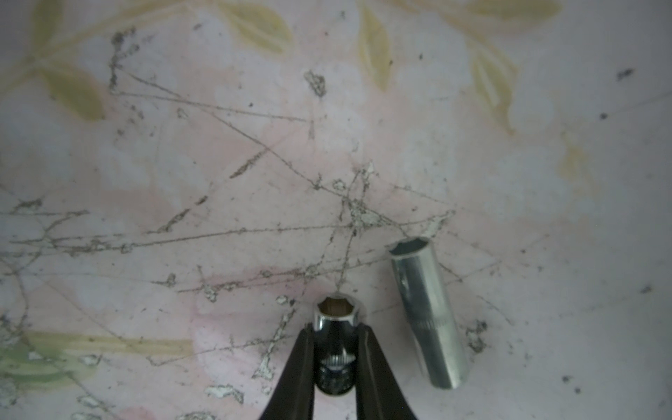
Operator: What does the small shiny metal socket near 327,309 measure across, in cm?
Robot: 1.5 centimetres.
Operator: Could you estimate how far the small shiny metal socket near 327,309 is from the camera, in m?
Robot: 0.087 metres.
